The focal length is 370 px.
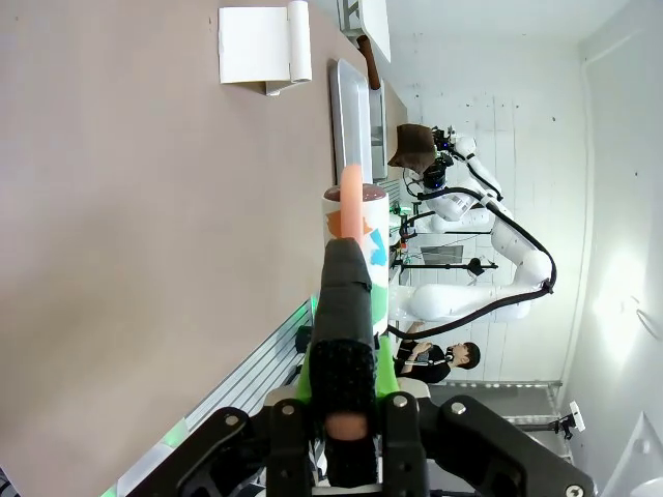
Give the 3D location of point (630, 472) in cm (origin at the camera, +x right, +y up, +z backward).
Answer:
(206.2, -144.7, -176.2)

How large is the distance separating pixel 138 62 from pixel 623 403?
3.311m

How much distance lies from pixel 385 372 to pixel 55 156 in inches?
10.16

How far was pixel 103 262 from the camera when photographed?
0.258 meters

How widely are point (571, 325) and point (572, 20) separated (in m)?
3.211

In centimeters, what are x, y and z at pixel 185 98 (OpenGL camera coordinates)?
(-15.7, 17.5, -33.7)

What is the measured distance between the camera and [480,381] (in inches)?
163.67

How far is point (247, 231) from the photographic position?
1.574ft

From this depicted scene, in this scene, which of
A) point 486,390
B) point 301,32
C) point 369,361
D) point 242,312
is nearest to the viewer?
point 369,361

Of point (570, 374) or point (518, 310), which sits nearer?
point (518, 310)

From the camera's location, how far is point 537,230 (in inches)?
140.18

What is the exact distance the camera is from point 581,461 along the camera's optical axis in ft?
8.877

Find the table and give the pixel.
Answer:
(124, 228)

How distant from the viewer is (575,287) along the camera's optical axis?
352.2 centimetres

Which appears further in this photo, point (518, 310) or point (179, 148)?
point (518, 310)

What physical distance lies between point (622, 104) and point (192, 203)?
3455 mm

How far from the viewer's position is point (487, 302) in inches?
39.69

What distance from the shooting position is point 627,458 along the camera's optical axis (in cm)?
186.5
